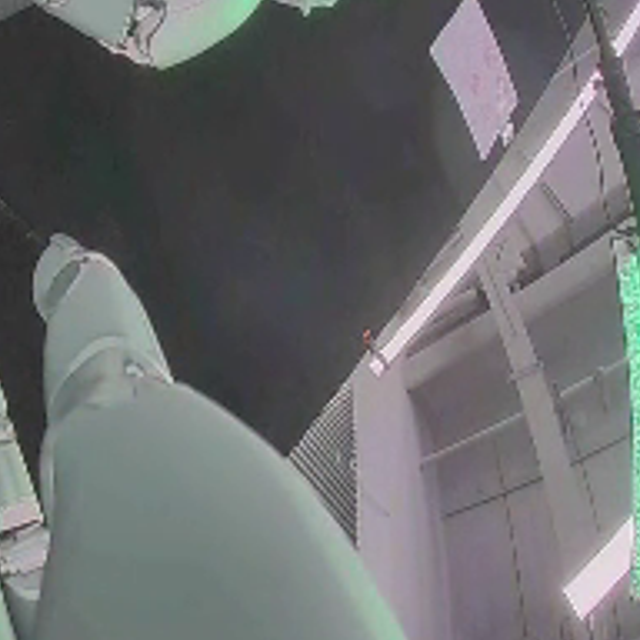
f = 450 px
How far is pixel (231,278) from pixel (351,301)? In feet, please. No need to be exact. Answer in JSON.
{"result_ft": 1}
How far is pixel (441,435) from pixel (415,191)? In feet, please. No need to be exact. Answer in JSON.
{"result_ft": 9}
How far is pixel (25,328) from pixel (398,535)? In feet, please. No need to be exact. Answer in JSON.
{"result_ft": 8}
